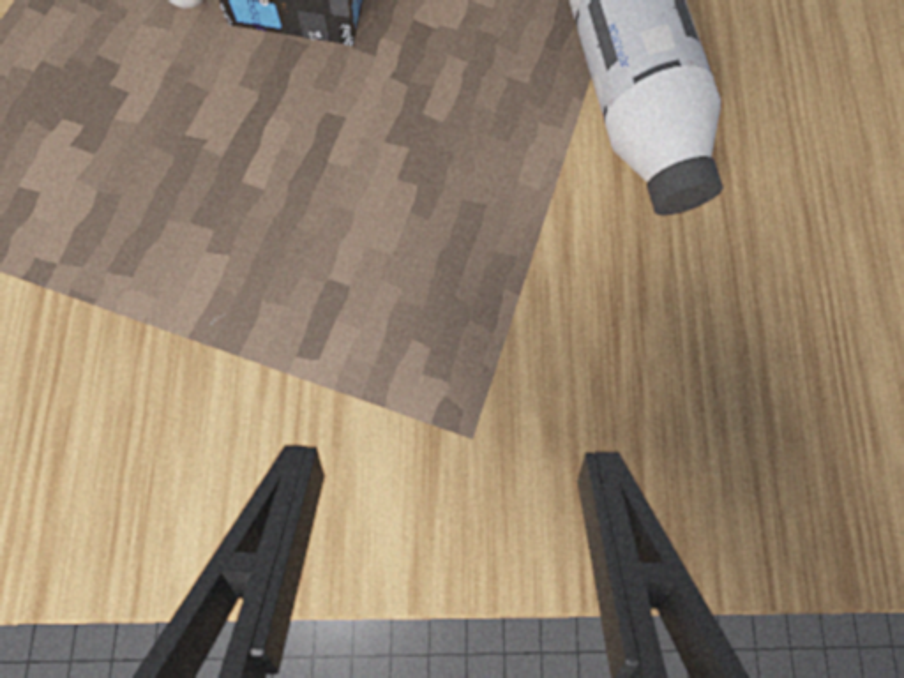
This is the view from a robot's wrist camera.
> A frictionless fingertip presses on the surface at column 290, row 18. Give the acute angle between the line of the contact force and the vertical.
roughly 90 degrees
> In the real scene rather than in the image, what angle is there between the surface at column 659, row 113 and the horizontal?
roughly 42 degrees
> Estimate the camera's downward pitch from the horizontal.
roughly 76 degrees
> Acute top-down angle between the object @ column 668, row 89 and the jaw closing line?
roughly 78 degrees
